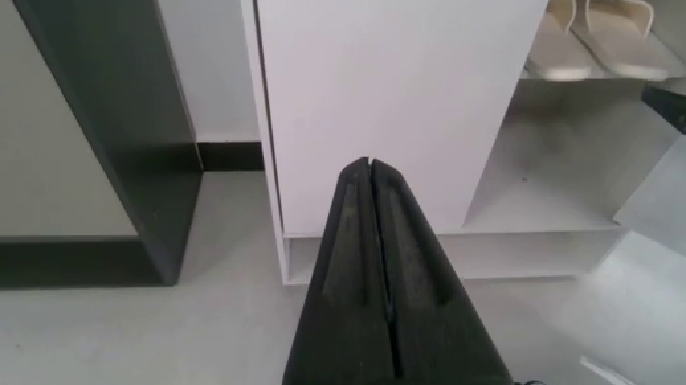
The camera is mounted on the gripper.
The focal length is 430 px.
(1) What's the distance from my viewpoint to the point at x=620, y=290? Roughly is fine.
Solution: 0.60 m.
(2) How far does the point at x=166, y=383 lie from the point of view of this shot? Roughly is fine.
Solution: 0.49 m.
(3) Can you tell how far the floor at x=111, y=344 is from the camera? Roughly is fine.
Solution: 0.52 m.
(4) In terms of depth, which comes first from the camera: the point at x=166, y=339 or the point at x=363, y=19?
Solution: The point at x=363, y=19.
